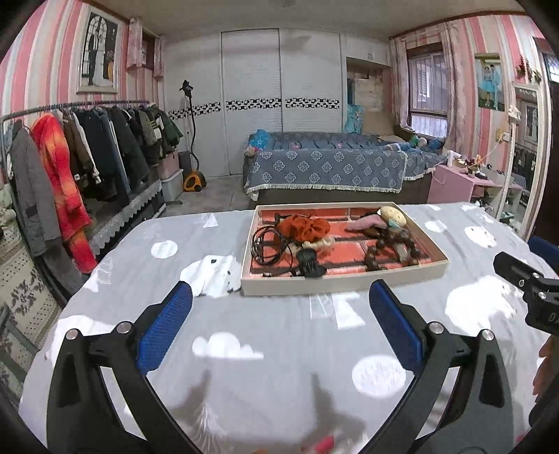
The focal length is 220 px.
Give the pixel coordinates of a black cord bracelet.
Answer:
(266, 244)

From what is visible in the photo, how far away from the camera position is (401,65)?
2.373 metres

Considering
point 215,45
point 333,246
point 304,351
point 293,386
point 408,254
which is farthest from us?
point 215,45

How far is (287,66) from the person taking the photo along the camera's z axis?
2796 mm

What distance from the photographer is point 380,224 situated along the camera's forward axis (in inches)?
15.91

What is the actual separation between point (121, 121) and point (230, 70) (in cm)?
224.0

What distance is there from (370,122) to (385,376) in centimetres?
394.7

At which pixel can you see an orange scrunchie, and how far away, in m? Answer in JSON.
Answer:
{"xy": [304, 227], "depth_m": 0.371}

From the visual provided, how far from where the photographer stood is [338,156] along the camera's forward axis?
5.066ft

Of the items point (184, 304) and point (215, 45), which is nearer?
point (184, 304)

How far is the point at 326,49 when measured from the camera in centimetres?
265.4

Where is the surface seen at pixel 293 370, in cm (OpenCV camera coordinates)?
(1.5, 15.6, 18.8)

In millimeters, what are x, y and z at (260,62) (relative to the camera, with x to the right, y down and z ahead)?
(-288, -2525, 2729)

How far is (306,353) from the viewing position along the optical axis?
20.7cm

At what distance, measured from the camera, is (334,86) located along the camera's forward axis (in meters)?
2.992

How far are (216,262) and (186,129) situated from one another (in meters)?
3.484

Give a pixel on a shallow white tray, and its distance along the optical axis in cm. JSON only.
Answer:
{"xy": [344, 284], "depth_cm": 27.9}

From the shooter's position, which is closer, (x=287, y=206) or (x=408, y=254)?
(x=408, y=254)

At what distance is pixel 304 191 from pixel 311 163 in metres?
0.223

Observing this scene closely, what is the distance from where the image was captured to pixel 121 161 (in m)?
1.310

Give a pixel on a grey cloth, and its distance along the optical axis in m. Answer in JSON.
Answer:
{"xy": [280, 335], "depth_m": 0.231}
